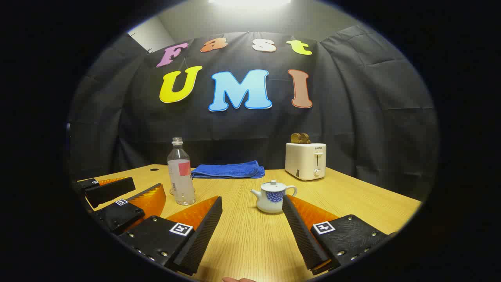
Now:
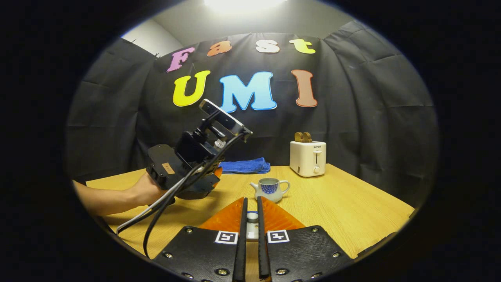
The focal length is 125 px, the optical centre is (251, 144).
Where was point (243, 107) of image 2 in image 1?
[236, 105]
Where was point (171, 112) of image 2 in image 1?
[157, 108]
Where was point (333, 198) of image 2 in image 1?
[342, 201]
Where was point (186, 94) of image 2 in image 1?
[174, 89]
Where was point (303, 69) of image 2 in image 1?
[299, 69]
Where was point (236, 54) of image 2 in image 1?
[232, 51]
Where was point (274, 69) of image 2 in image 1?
[270, 67]
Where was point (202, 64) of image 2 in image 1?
[195, 59]
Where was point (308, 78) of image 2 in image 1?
[304, 78]
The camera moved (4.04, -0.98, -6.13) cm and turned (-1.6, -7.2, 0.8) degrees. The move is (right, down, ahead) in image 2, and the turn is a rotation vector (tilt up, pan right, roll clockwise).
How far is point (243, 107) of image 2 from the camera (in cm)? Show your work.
In image 1: (236, 105)
Lens distortion: too large to triangulate
Depth ≈ 70.8 cm
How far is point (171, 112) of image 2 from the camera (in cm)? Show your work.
In image 1: (157, 108)
Lens distortion: too large to triangulate
Depth ≈ 72.3 cm
